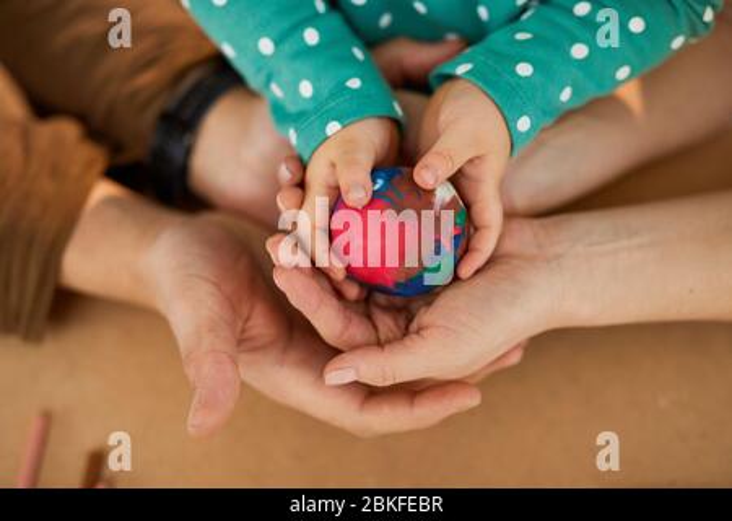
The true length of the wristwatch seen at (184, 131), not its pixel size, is 68 mm.
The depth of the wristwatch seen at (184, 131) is 547 mm.
